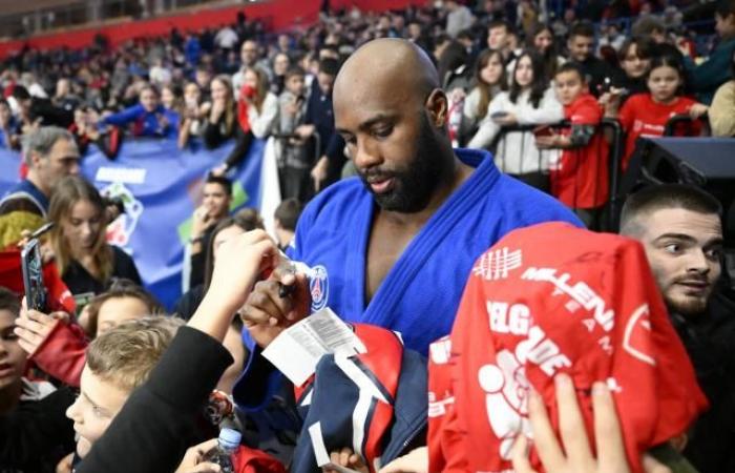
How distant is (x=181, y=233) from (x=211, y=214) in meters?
0.99

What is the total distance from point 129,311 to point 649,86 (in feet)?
11.5

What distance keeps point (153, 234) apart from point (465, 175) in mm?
4399

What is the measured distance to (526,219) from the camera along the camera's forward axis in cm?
169

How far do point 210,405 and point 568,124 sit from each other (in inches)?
138

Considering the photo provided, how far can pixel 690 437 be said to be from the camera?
165cm

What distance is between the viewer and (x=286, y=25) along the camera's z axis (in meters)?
20.5

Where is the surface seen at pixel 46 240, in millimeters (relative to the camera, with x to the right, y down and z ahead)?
(-1414, 16, 3484)

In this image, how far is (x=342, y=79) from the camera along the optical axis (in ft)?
5.76

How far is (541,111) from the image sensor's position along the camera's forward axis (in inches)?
189

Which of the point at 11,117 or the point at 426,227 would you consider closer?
the point at 426,227

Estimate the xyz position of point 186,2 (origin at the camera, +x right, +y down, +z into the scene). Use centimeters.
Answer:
(-554, -714, 2416)

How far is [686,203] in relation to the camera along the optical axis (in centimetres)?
188

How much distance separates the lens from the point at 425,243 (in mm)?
1718

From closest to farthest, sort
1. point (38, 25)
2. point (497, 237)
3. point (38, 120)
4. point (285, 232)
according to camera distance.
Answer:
point (497, 237), point (285, 232), point (38, 120), point (38, 25)

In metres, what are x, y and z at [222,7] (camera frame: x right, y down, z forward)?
(-4.19, -6.59, 22.80)

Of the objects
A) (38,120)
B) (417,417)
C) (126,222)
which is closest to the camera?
(417,417)

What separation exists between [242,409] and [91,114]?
577cm

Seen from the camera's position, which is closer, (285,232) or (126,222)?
(285,232)

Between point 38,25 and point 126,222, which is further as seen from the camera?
point 38,25

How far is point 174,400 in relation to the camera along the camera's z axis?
3.91 feet

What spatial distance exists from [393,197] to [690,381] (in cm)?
85

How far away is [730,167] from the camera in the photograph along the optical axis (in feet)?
8.15
